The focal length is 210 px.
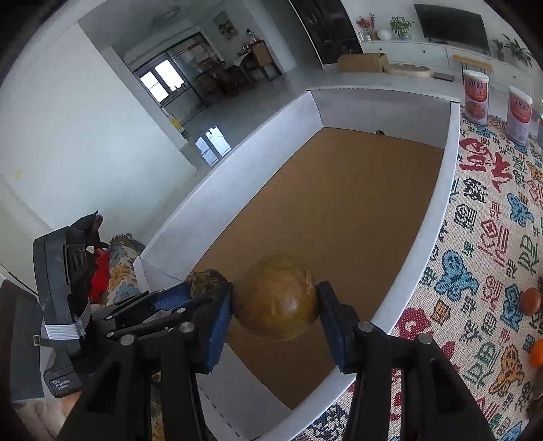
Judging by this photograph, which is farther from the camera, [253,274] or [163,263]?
[163,263]

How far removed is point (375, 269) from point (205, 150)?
2493 mm

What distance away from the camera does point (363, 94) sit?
29.5 cm

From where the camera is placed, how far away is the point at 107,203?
58.78 inches

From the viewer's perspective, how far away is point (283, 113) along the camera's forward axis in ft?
1.165

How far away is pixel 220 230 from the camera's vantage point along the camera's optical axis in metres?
0.372

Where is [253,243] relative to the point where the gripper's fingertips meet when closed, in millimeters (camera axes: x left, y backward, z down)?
(35, -199, -21)

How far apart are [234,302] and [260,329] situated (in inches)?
0.77

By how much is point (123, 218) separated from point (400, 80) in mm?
3247

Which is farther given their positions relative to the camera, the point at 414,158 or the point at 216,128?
the point at 216,128

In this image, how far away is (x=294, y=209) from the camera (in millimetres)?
331

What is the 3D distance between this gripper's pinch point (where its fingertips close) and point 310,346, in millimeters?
122

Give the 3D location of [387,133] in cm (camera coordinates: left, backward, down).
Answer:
(-21.8, -32.9, -19.5)

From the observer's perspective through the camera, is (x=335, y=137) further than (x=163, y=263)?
Yes

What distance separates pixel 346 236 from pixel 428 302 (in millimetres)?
136

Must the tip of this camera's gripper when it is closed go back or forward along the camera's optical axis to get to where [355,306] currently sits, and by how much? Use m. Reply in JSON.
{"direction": "forward", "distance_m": 0.080}

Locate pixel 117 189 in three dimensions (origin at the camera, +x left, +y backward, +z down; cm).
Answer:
(146.3, -150.9, -40.8)

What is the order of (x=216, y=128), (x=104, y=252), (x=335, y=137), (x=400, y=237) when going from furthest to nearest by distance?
(x=216, y=128) > (x=104, y=252) > (x=335, y=137) > (x=400, y=237)

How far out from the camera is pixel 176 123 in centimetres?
309.0

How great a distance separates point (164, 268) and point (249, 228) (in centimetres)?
16.3

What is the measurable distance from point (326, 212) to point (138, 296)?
0.271 m

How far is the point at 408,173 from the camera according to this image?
26.9cm

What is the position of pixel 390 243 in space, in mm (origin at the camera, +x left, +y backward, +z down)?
(-142, -230, 12)

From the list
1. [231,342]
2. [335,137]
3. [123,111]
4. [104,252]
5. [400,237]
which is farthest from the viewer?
[123,111]

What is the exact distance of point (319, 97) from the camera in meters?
0.370

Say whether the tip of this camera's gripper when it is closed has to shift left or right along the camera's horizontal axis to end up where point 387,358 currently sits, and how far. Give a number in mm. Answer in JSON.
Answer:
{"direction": "right", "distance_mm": 37}

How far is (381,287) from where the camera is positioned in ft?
0.678
